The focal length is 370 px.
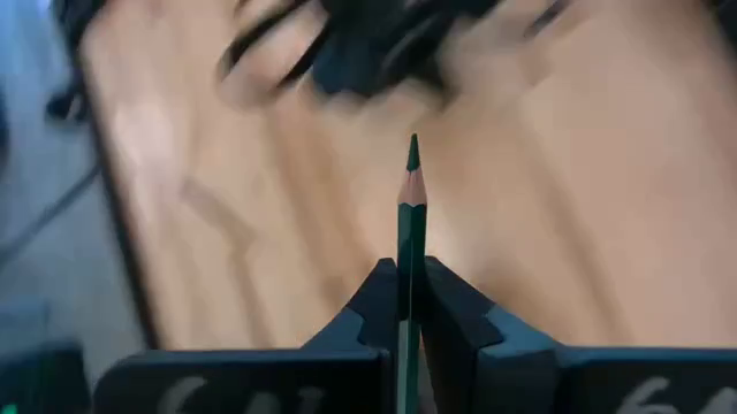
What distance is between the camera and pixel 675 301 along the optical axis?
0.275 metres

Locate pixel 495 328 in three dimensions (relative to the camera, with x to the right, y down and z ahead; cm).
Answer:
(2.2, 2.0, 6.5)

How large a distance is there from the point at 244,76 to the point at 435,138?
271 millimetres

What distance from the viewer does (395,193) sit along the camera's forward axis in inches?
14.95

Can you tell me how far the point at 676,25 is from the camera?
0.892ft

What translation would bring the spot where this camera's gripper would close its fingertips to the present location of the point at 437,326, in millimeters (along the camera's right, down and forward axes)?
(3, 4, -34)

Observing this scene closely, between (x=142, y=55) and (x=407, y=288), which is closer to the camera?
(x=407, y=288)

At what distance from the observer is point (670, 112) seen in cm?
27.4

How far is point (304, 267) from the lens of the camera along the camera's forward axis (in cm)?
43.8

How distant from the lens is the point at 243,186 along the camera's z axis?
1.578 ft

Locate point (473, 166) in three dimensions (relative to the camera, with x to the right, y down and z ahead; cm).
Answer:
(9.3, -4.2, 34.2)

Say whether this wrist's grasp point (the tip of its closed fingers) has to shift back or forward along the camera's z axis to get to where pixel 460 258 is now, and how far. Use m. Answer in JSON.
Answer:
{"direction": "forward", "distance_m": 0.241}

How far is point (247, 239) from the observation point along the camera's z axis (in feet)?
1.576

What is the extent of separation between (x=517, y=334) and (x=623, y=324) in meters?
0.295

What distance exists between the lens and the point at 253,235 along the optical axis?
0.475 meters

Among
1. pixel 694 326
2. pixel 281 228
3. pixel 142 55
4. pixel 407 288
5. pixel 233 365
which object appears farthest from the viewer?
pixel 142 55

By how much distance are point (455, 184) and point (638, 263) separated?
0.517 feet

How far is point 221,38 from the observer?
19.31 inches

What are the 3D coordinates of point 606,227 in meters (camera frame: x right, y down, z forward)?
(0.186, 0.012, 0.294)

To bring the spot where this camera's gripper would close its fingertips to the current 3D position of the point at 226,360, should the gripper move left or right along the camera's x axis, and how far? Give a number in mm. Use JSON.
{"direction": "left", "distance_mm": 24}

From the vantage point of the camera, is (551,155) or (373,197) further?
(373,197)

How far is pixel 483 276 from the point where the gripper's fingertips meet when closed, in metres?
0.252

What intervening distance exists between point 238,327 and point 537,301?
0.370 meters

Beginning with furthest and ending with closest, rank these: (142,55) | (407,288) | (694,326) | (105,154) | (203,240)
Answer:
1. (105,154)
2. (142,55)
3. (203,240)
4. (694,326)
5. (407,288)

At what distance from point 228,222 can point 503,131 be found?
1.180 ft

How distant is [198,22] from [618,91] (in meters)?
0.513

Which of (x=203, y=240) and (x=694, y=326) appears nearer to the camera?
(x=694, y=326)
